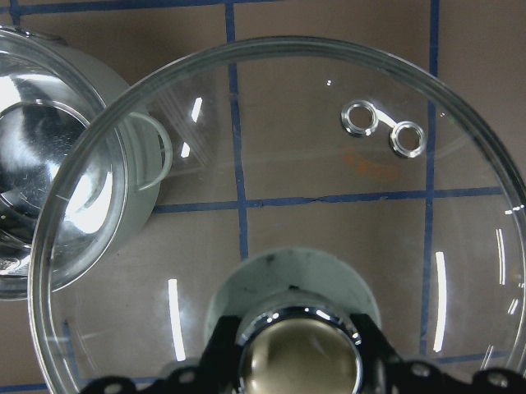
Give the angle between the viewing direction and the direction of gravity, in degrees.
About 11 degrees.
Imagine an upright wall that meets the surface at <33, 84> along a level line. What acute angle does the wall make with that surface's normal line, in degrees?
About 29 degrees.
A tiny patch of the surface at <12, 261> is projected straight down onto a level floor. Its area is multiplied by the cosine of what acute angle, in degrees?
About 79 degrees.
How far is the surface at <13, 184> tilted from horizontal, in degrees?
About 10 degrees.
